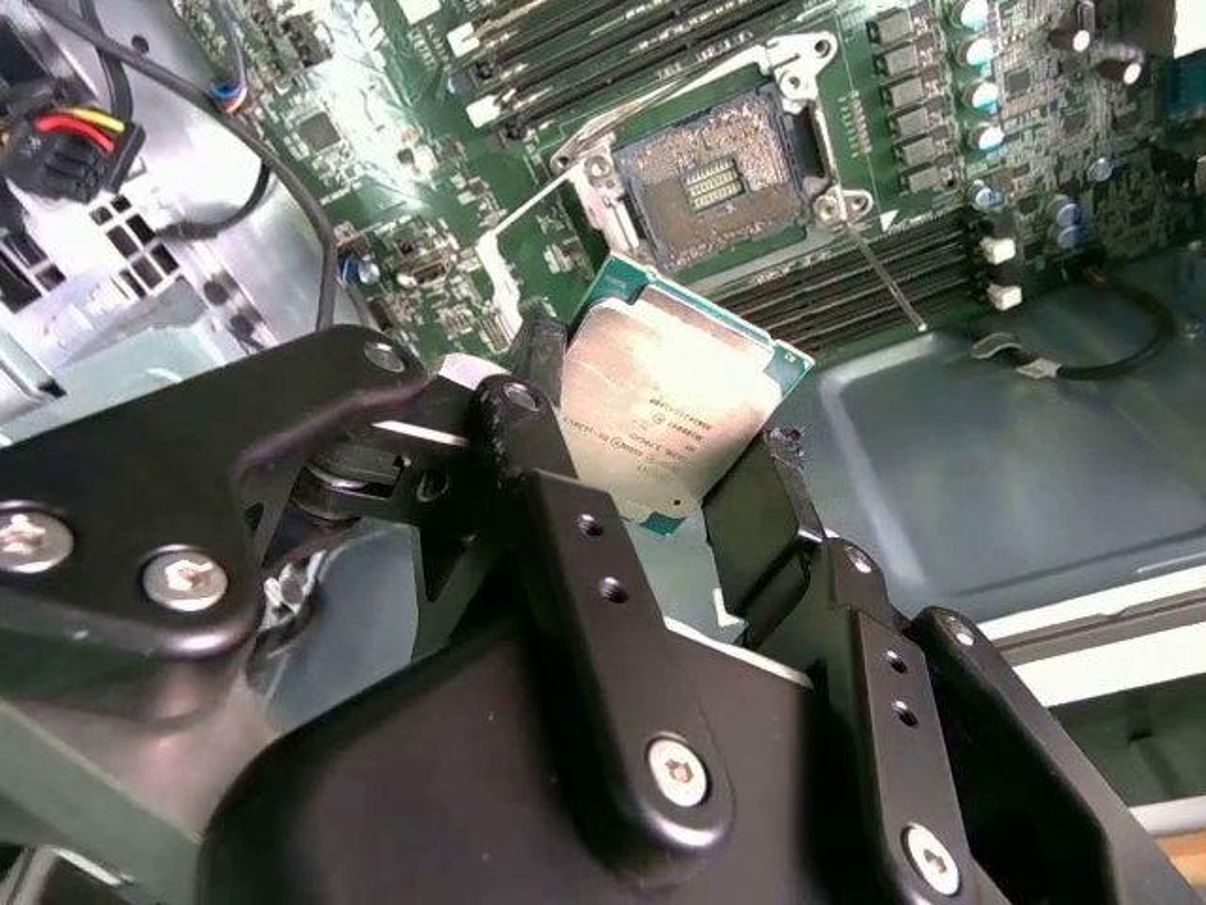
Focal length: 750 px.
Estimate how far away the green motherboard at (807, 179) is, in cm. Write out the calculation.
Physical span ~ 31.2 cm
Edge pixels: (306, 179), (1165, 179)
Apparent span = 1165 - 306 = 859 px
Depth = focal length * physical span / apparent span = 750 * 31.2 / 859 = 27.2 cm
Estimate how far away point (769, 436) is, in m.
0.151
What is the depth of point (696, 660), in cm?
8.7
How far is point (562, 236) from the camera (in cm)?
28.3
